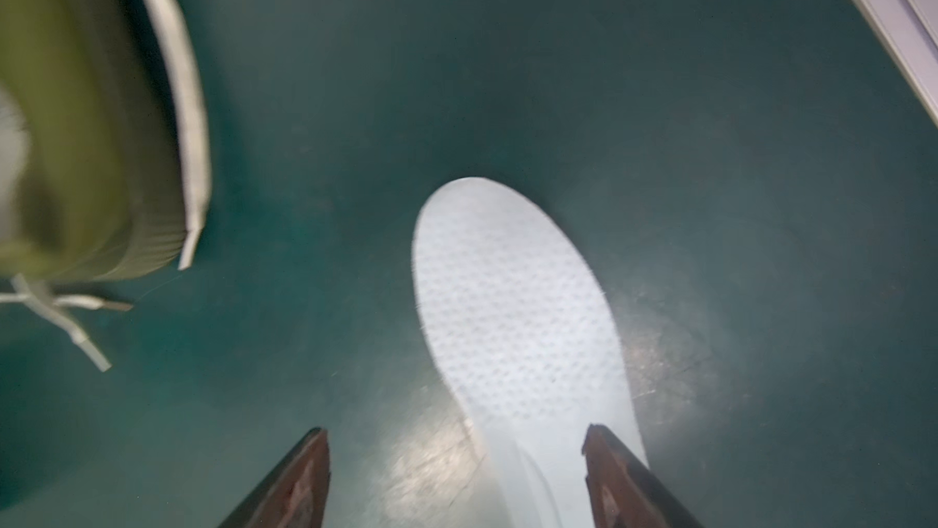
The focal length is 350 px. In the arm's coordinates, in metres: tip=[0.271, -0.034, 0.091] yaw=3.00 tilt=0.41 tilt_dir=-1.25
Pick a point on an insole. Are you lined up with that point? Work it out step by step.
Insole: at (511, 304)
Spot straight below the gripper: (476, 346)
Offset right in the image ≈ 0.016 m
Offset up in the image ≈ 0.021 m
Image right, in the arm's axes = (cos(yaw), sin(yaw)) = (cos(3.00), sin(3.00)) = (-0.990, 0.141)
Image up, in the arm's axes = (-sin(yaw), cos(yaw)) = (-0.141, -0.990)
Move = offset right × image right + offset up × image up = 0.016 × (-0.990, 0.141) + 0.021 × (-0.141, -0.990) = (-0.019, -0.019) m
Goal = tip + move = (0.271, -0.034) + (-0.019, -0.019) = (0.252, -0.053) m
Distance to move = √((-0.019)² + (-0.019)²) = 0.027 m
Lined up (within 0.02 m)? 0.027 ≥ 0.02, so no
